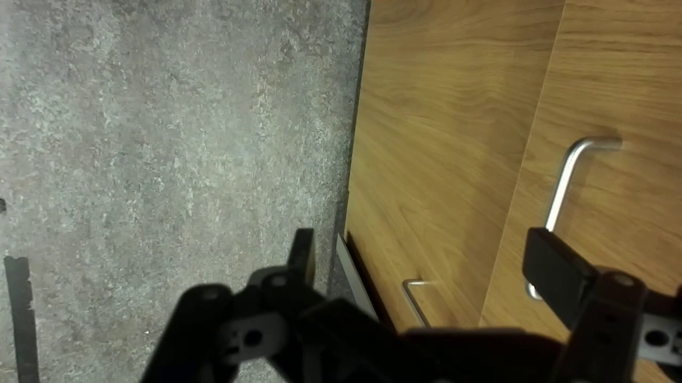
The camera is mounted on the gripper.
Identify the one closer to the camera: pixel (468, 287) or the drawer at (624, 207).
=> The drawer at (624, 207).
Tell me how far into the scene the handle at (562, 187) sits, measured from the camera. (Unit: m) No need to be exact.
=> 0.25 metres.
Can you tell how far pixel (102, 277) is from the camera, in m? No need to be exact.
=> 1.00 metres.
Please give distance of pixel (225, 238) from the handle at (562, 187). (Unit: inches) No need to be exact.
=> 36 inches.
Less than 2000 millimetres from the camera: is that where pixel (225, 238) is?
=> Yes.
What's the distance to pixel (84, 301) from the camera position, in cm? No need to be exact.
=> 102 centimetres.
